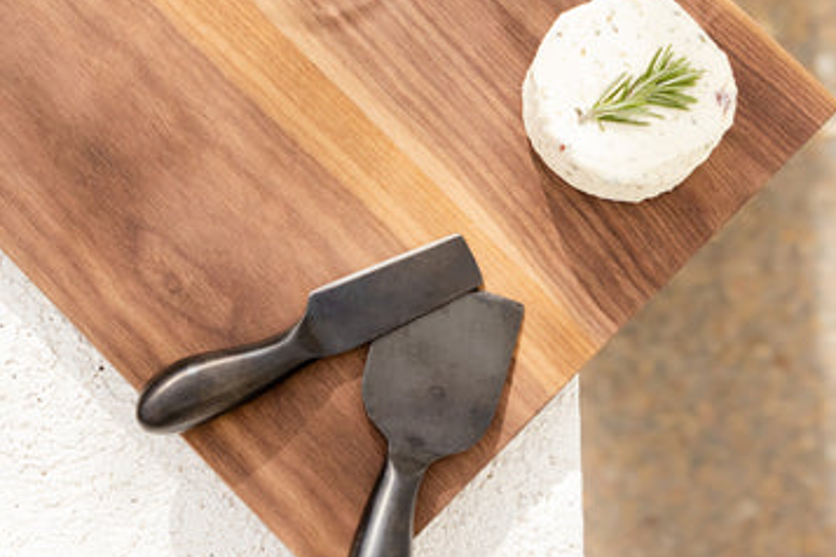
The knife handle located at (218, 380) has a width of 0.8 inches.
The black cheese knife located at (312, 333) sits 21.6 inches from the camera.
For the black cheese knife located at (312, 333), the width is 0.8 inches.
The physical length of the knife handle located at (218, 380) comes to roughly 2.5 inches.
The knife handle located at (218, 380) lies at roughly 21.3 inches from the camera.
